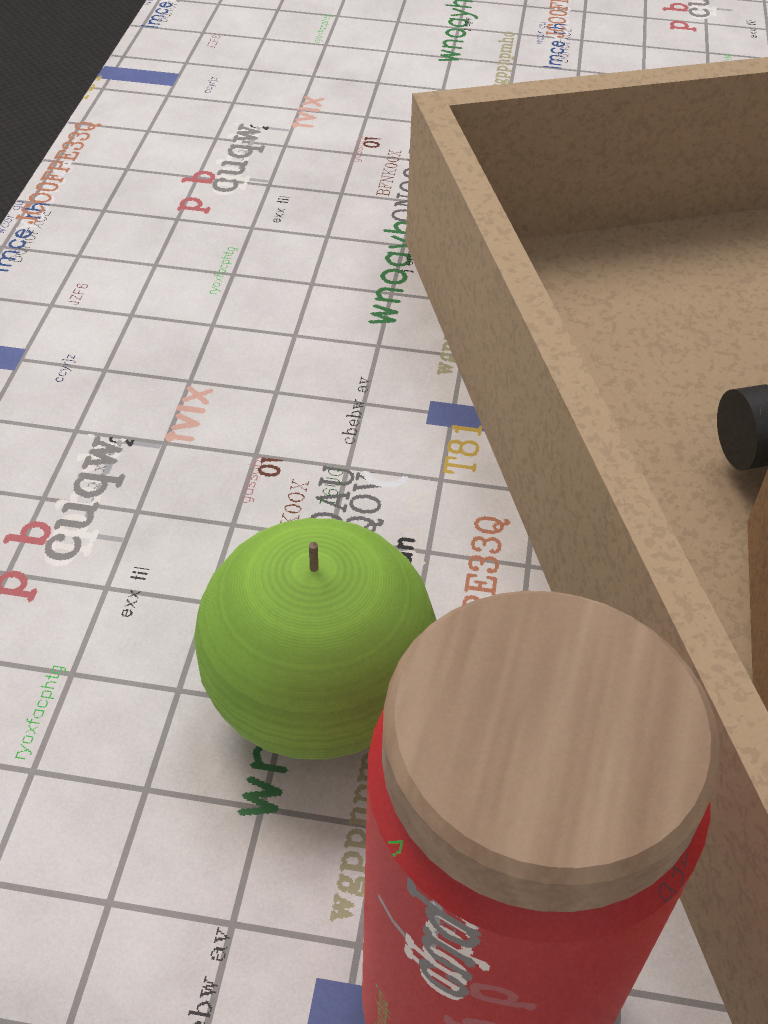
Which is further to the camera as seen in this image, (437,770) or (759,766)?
(759,766)

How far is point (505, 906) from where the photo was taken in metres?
0.201

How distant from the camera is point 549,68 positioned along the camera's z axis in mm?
654

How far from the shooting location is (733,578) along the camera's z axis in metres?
0.411

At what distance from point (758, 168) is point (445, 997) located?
43.5 centimetres

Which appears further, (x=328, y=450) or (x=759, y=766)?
(x=328, y=450)

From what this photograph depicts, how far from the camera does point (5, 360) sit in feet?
1.583

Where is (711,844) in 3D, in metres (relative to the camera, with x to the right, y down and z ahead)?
(0.087, 0.088, 0.308)

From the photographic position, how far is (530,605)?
22.4 cm

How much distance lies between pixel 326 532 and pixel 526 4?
492 millimetres

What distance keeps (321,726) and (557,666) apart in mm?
124

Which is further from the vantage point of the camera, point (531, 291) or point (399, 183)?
point (399, 183)

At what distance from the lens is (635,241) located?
21.36 inches

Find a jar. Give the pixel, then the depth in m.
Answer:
(530, 813), 0.195 m

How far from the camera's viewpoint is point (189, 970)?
32.0 cm

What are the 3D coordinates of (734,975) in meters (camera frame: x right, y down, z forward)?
(0.092, 0.122, 0.307)

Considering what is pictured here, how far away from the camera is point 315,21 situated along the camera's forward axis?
2.244 feet

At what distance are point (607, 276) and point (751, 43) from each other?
25.4 cm
